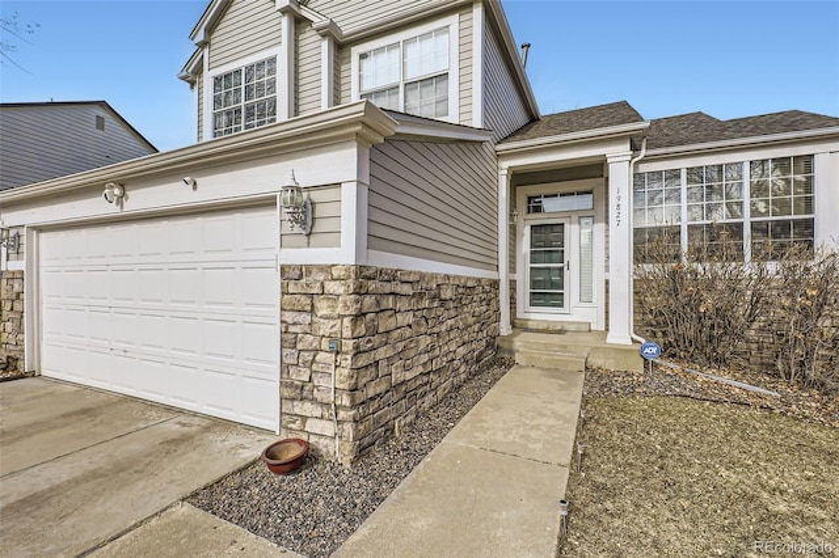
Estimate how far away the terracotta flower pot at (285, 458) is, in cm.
280.3
